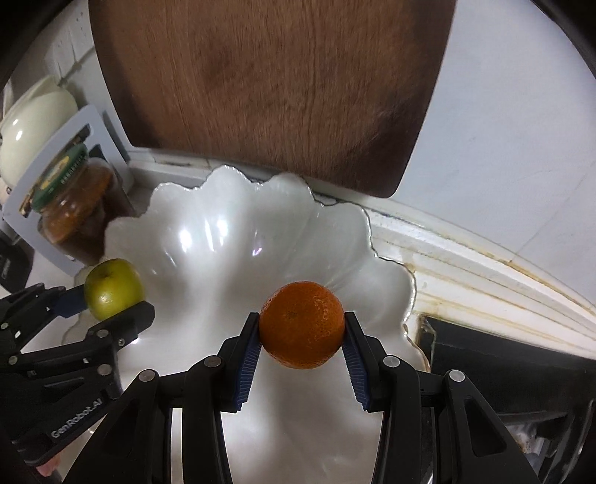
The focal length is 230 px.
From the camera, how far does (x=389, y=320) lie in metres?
0.143

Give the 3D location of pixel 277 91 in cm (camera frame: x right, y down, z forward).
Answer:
(-1.3, -8.8, 9.9)

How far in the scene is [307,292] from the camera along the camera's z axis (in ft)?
0.351

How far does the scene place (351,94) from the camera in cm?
8.8

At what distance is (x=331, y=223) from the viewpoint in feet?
0.586

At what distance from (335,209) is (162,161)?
233 millimetres

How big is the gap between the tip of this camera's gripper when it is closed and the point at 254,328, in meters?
0.035

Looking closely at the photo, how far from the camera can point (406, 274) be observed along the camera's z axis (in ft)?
0.447

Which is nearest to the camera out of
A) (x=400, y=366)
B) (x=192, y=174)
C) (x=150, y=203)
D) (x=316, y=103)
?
(x=400, y=366)

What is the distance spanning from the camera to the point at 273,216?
19.8 cm

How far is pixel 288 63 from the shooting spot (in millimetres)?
83

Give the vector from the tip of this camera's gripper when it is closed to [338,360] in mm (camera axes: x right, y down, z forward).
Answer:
(27, 44, 32)

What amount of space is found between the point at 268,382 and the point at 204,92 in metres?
0.213

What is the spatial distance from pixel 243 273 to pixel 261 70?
16.5cm

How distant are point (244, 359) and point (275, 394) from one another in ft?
0.330

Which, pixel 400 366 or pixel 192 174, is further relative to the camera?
pixel 192 174

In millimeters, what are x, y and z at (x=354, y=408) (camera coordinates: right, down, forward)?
(37, 106, 131)

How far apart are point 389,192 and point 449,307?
0.145 m

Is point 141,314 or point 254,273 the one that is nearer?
point 141,314

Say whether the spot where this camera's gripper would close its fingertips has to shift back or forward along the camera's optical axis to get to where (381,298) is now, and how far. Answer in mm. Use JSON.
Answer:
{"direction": "forward", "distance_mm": 23}

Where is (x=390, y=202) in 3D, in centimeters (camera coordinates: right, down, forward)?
(7.6, -4.6, 18.1)

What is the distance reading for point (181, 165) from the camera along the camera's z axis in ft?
0.773

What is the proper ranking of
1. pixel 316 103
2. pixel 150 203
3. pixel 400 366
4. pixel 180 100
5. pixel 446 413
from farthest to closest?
pixel 150 203 → pixel 180 100 → pixel 316 103 → pixel 400 366 → pixel 446 413

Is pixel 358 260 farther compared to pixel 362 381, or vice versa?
pixel 358 260

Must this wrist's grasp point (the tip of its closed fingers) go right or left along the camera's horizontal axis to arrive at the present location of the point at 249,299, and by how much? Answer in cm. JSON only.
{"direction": "left", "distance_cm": 4.7}

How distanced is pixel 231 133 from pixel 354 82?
3.52 inches

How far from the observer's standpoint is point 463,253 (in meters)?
0.176
